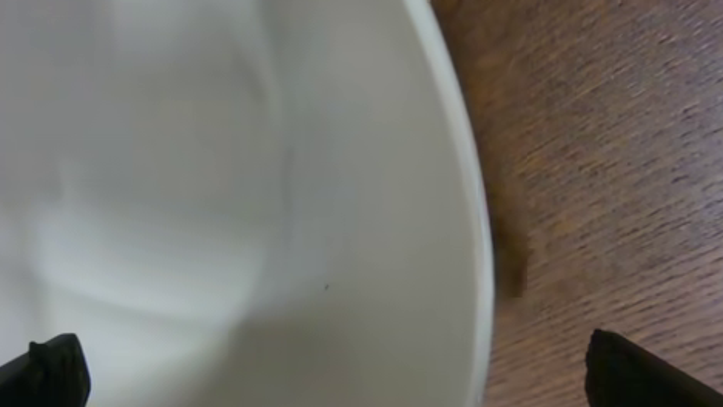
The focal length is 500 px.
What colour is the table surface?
The table surface is brown.
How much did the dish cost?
I can't tell what the dish cost from a photo.
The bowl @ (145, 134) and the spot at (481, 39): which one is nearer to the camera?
the spot at (481, 39)
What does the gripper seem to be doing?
It seems to be close above a dish on a table, perhaps about to pick it up, though one photo can't confirm that.
